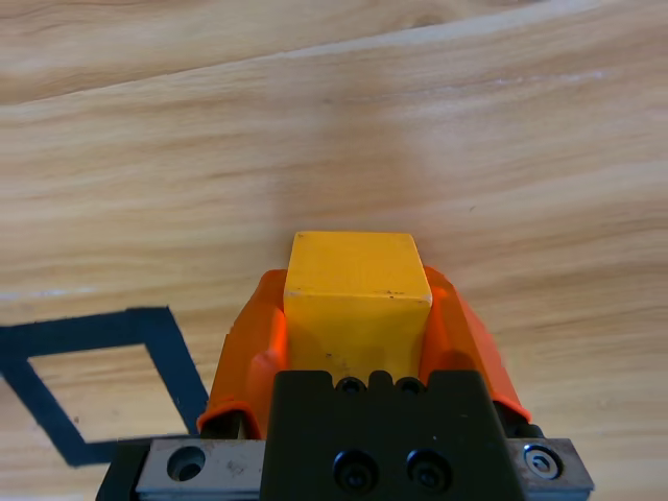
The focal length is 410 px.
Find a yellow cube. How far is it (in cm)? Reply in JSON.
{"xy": [356, 293], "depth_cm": 11.4}
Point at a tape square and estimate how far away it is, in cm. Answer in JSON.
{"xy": [94, 382], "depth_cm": 20.2}
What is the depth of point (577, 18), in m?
0.12
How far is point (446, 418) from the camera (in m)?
0.07
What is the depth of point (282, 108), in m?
0.13
